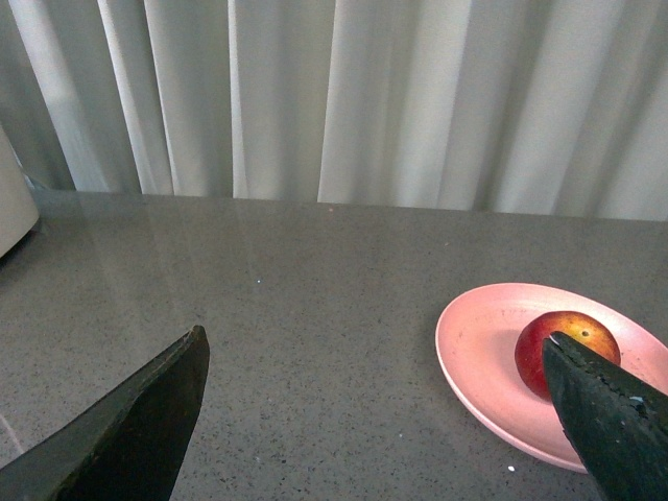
larger camera distance the surface at (513, 438) or the surface at (336, 190) - the surface at (336, 190)
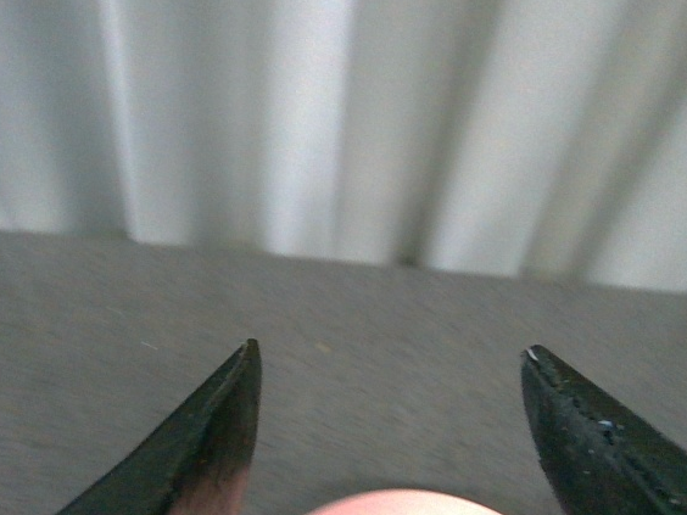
larger camera distance the surface at (306, 23) or the surface at (348, 273) - the surface at (348, 273)
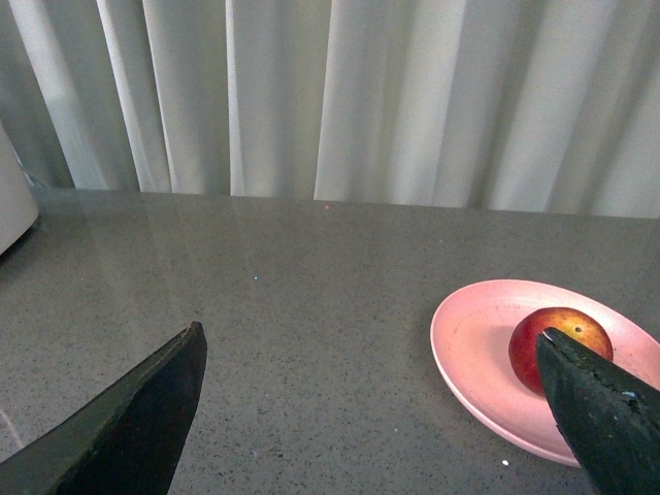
larger camera distance the surface at (162, 252) or the surface at (437, 467) - the surface at (162, 252)
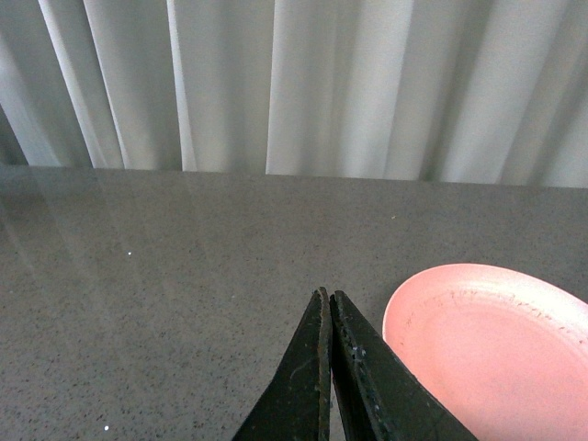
larger camera distance the surface at (458, 103) or the surface at (401, 26) - the surface at (458, 103)
